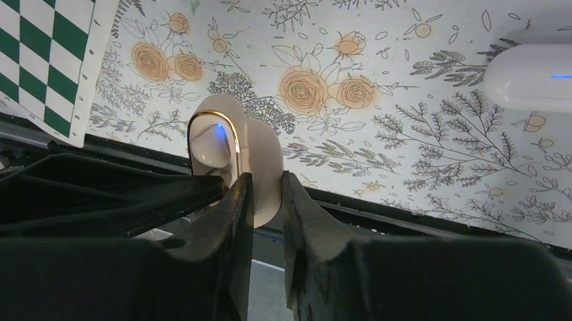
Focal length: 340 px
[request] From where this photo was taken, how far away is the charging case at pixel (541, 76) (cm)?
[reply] 19 cm.
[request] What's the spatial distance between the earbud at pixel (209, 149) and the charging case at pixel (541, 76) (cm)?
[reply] 19 cm.
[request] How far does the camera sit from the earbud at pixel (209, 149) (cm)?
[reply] 14 cm.
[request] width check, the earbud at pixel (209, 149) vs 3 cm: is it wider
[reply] No.
